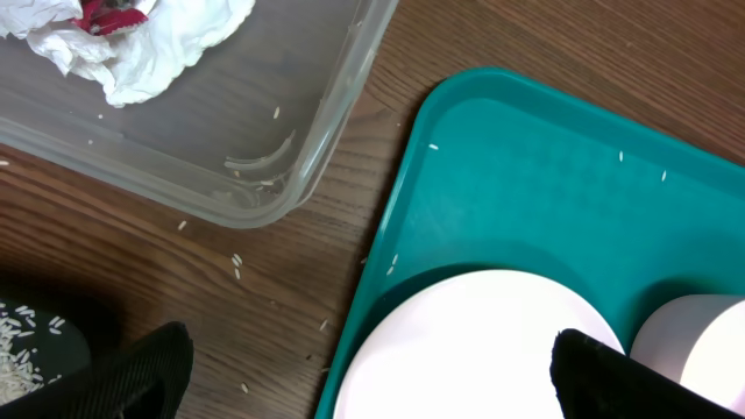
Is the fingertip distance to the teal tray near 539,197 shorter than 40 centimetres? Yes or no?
Yes.
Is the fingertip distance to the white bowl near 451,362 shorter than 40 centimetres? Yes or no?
Yes.
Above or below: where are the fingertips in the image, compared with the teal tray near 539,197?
Below.
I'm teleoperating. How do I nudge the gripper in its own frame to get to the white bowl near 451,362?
Right 4.9 centimetres; down 11.7 centimetres; forward 9.9 centimetres.
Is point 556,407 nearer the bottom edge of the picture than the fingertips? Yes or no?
Yes.
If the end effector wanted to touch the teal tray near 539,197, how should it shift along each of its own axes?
Right 10.9 centimetres; down 2.9 centimetres; forward 15.5 centimetres.
